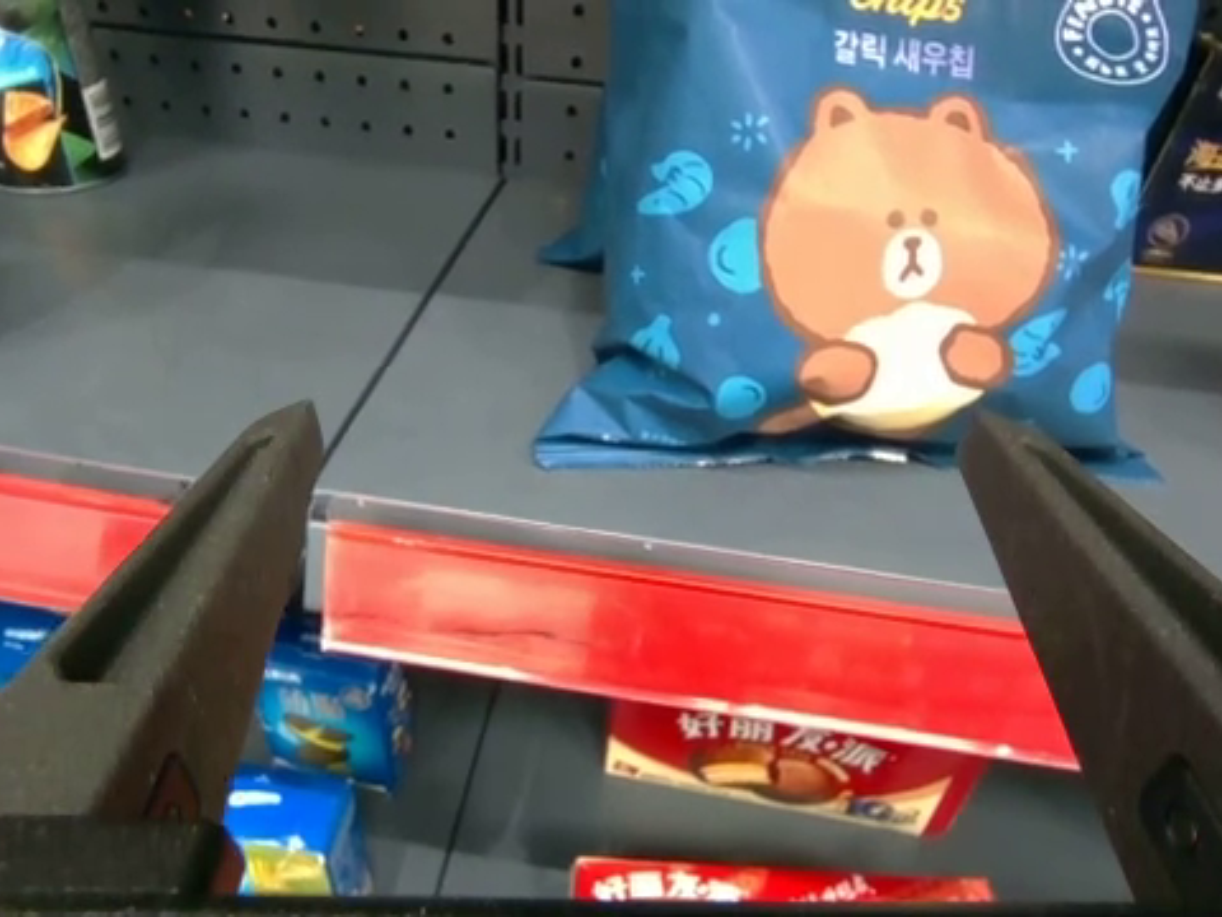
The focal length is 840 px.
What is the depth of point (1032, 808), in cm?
56.9
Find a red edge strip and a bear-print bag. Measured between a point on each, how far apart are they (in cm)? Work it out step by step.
Red edge strip: at (571, 622), depth ≈ 23.6 cm
Bear-print bag: at (854, 230), depth ≈ 21.3 cm
Difference in the image plane ≈ 12.7 cm
Depth difference = 23.6 − 21.3 = 2.3 cm
Total distance = √(difference in the image plane² + depth difference²) = √(12.7² + 2.3²) = 12.9 cm
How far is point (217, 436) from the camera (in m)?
0.257
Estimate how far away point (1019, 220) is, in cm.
22.0
